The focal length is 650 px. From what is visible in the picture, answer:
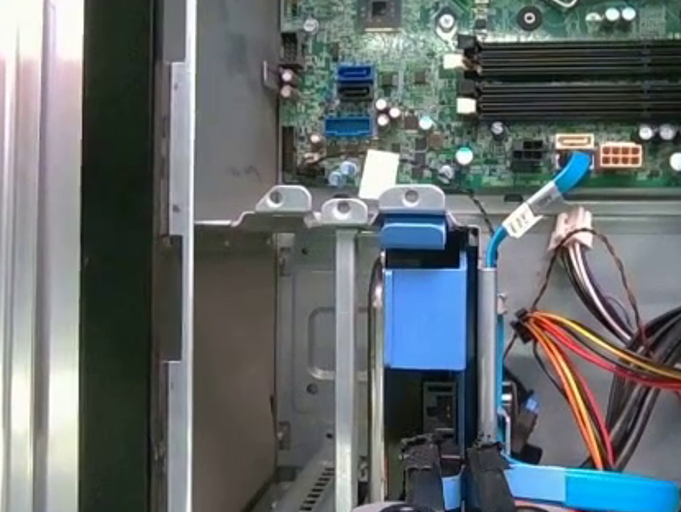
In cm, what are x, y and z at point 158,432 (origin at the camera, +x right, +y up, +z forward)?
(-4.6, -4.5, 17.1)

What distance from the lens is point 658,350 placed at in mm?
252

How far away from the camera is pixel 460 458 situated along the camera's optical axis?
165 millimetres

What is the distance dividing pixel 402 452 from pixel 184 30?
124 mm

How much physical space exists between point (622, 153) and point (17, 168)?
0.317m

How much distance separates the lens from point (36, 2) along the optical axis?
1.199 ft

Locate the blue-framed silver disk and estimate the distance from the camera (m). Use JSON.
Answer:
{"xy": [425, 314], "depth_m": 0.171}

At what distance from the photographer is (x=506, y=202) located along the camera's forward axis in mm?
310

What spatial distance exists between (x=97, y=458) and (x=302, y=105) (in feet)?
0.656

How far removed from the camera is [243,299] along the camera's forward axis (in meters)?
0.286

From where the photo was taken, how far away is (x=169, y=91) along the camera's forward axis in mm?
171

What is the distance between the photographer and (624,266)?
0.992 feet

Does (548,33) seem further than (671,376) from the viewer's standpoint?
Yes

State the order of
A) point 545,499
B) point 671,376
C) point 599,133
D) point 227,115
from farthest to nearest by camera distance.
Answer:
1. point 599,133
2. point 227,115
3. point 671,376
4. point 545,499

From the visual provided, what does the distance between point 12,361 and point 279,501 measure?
7.07 inches

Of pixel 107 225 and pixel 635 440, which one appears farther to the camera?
pixel 635 440

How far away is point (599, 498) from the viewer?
0.518 feet

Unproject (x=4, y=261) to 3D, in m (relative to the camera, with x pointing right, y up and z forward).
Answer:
(-0.183, -0.003, 0.372)
